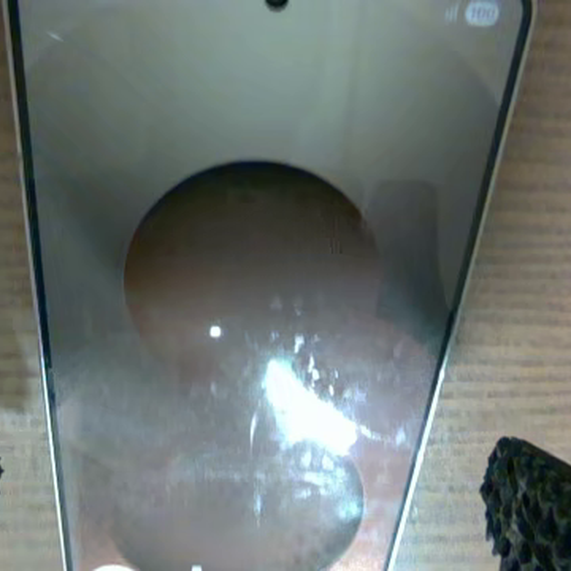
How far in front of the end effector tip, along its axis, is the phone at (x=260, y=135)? 2.2cm.
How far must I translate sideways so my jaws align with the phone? 0.4cm to the right.
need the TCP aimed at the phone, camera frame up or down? Up.
